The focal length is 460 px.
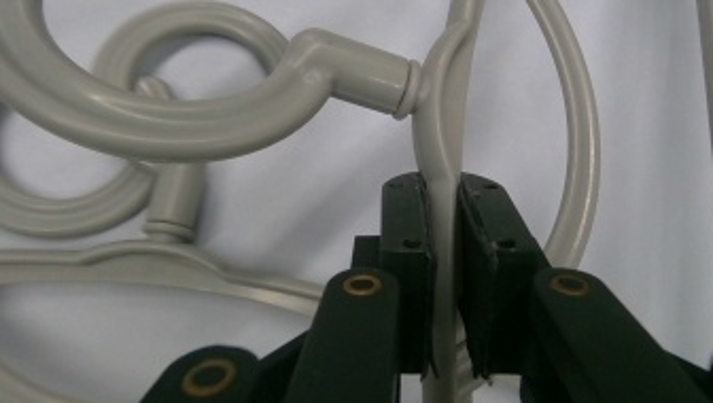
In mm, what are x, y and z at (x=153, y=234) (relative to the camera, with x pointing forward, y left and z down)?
(138, 58, 9)

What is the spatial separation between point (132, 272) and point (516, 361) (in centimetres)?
11.0

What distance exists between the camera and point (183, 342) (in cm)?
13.9

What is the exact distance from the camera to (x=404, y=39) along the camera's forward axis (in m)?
0.166

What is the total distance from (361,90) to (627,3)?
6.08 inches

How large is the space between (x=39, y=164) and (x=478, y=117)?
14.2 cm

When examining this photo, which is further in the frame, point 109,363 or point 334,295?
point 109,363

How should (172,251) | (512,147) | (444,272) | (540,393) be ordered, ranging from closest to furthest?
1. (540,393)
2. (444,272)
3. (172,251)
4. (512,147)

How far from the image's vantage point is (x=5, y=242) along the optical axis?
143 mm

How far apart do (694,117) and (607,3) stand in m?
0.057

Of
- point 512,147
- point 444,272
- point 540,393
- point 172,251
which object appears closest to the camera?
point 540,393

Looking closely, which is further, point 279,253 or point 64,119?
point 279,253

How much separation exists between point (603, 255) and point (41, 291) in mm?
175

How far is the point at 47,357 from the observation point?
0.136m

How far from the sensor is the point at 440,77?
92 millimetres

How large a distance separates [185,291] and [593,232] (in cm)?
13.3

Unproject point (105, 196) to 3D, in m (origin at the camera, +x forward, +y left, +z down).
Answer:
(0.144, 0.075, -0.002)

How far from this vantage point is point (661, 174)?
0.521ft

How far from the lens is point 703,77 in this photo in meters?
0.169

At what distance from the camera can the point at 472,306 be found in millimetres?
85

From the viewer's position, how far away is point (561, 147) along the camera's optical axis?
160 millimetres

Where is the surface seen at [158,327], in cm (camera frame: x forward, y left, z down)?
(13.9, 5.7, 3.7)

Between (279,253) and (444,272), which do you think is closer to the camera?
(444,272)
